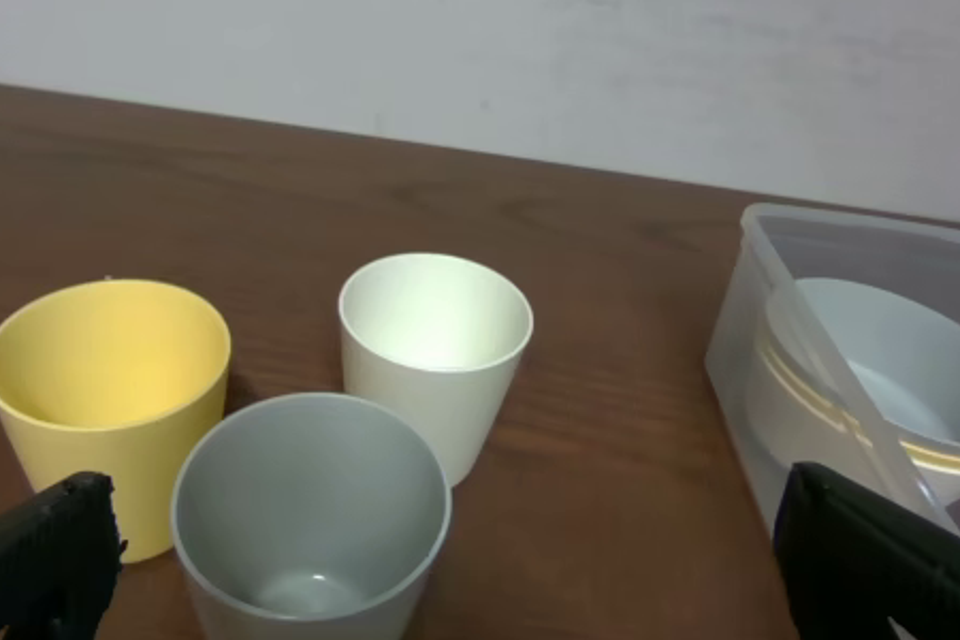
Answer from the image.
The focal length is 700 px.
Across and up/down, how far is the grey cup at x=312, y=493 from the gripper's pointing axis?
4.2 cm left, 10.7 cm down
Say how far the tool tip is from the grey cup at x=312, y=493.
roughly 15.9 cm
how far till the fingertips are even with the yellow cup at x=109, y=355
roughly 15.4 cm
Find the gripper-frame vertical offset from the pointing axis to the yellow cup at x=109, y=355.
8.0 cm down
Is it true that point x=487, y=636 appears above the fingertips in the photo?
no
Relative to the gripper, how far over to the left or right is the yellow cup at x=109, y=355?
12.7 cm left
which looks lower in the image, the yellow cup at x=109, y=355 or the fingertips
the fingertips
